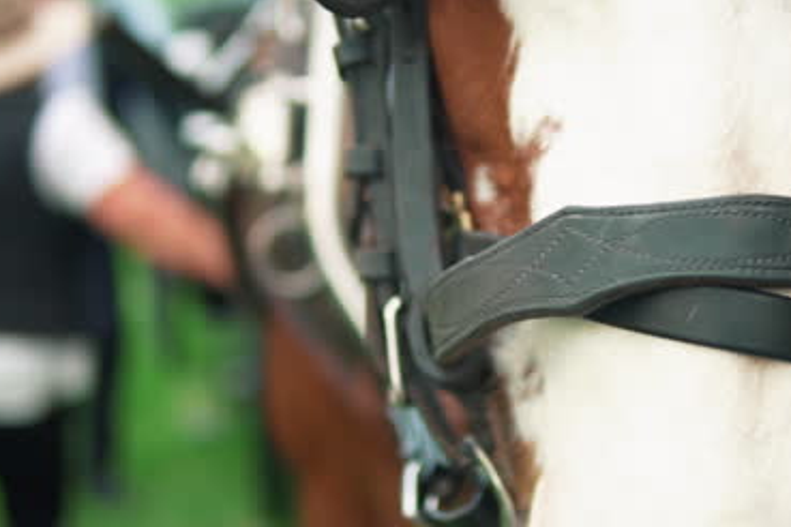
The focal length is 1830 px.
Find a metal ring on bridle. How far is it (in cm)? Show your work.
Pixel: (264, 253)
Endpoints: (262, 213), (299, 298)
Apparent size = √((299 − 262)² + (298 − 213)²) = 93 px
Actual size ≈ 6.5 cm
Depth = focal length × actual size / apparent size = 1830 × 6.5 / 93 = 127.9 cm
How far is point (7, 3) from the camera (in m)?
1.538
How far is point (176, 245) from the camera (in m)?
1.563
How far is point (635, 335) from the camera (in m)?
0.729
